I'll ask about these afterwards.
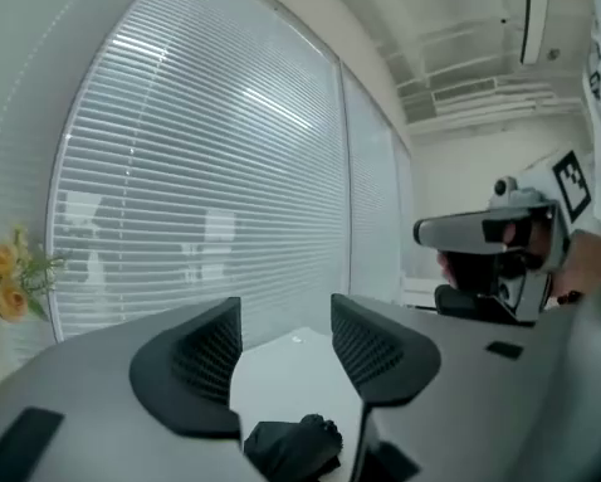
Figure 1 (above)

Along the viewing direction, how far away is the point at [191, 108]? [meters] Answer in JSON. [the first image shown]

{"estimate_m": 0.380}

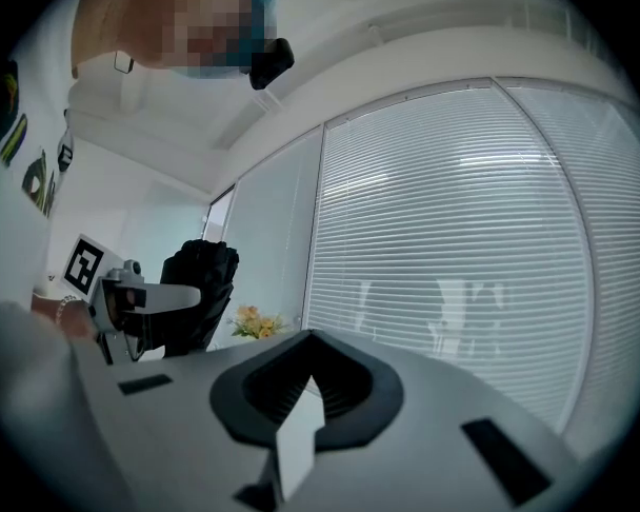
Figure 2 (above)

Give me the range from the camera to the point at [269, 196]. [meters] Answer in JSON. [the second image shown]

{"estimate_m": 1.074}

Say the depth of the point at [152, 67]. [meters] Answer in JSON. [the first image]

{"estimate_m": 0.275}

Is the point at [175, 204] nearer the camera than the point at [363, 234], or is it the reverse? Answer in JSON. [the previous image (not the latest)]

{"estimate": "point at [175, 204]"}

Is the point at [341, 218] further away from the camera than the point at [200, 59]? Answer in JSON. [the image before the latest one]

{"estimate": true}

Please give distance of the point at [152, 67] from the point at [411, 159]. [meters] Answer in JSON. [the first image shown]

{"estimate_m": 3.207}

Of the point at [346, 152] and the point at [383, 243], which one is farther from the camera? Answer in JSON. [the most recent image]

{"estimate": "point at [346, 152]"}

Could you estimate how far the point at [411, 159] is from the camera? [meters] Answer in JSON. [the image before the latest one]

{"estimate_m": 2.546}

